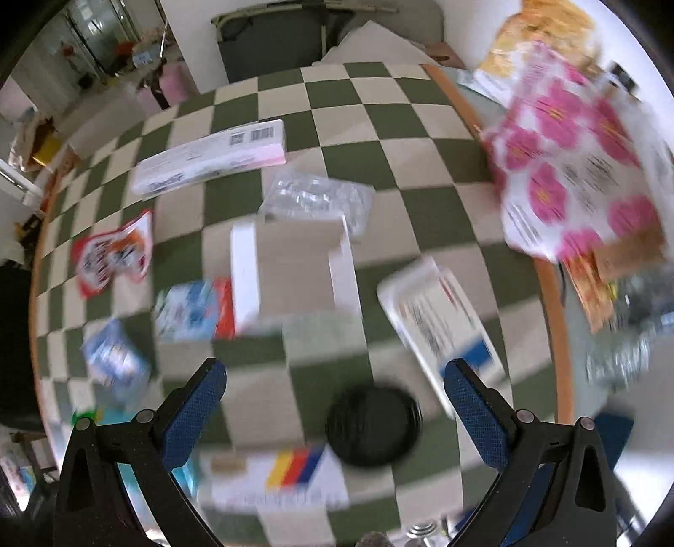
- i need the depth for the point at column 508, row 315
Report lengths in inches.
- 9.2 in
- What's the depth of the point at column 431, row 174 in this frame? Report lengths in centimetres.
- 26.8 cm
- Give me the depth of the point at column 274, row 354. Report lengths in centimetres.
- 22.6 cm
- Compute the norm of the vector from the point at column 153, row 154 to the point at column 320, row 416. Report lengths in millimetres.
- 421 mm
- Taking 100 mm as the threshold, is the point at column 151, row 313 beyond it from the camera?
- yes
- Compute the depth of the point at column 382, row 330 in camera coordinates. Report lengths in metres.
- 0.231 m
